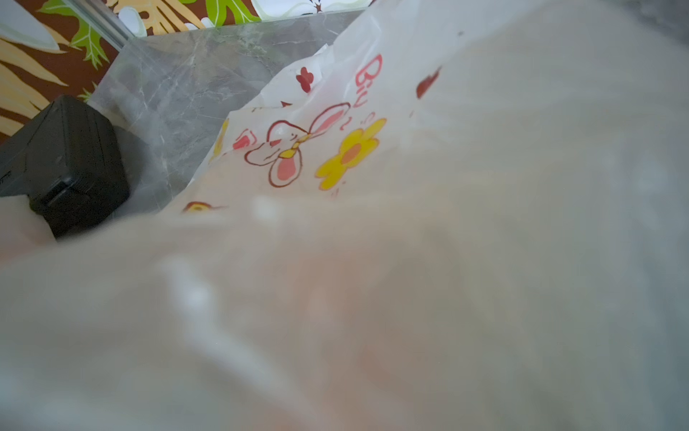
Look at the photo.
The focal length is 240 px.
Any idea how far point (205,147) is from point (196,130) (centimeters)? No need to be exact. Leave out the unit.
4

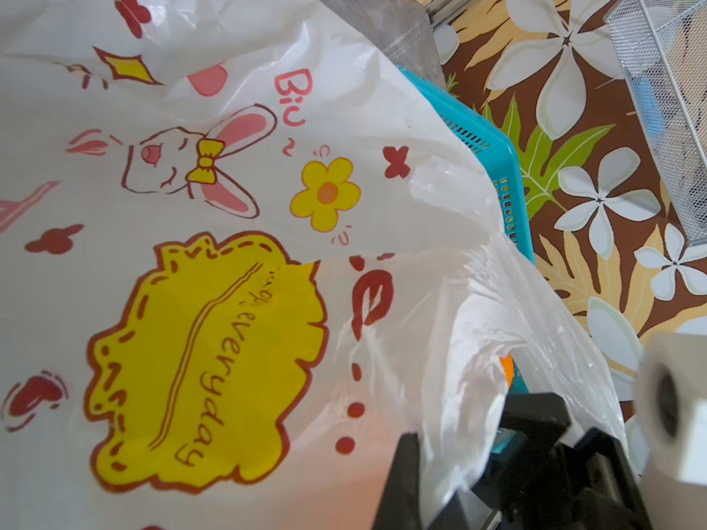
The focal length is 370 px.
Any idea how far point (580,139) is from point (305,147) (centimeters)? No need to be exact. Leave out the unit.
49

